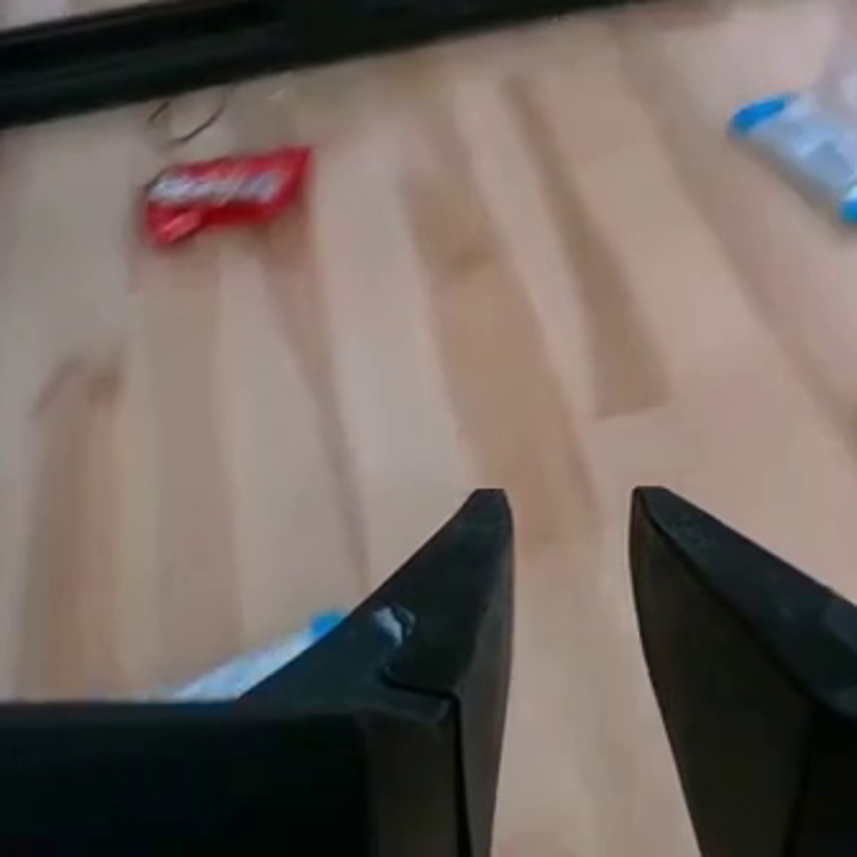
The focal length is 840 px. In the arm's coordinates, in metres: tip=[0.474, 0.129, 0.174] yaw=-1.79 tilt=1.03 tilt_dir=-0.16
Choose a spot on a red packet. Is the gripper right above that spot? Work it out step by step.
Red packet: at (236, 190)
Spot straight below the gripper: (606, 818)
Error right in the picture ≈ -0.159 m
Error up in the picture ≈ 0.274 m
Picture right, in the arm's axes = (cos(yaw), sin(yaw)) = (cos(-1.79), sin(-1.79)) = (-0.217, -0.976)
Picture up, in the arm's axes = (-sin(yaw), cos(yaw)) = (0.976, -0.217)
Move = error right × picture right + error up × picture up = -0.159 × (-0.217, -0.976) + 0.274 × (0.976, -0.217) = (0.302, 0.096) m
Goal = tip + move = (0.474, 0.129) + (0.302, 0.096) = (0.776, 0.225) m
Length of the move = √(0.302² + 0.096²) = 0.317 m
Lined up (within 0.02 m)? 0.317 ≥ 0.02, so no
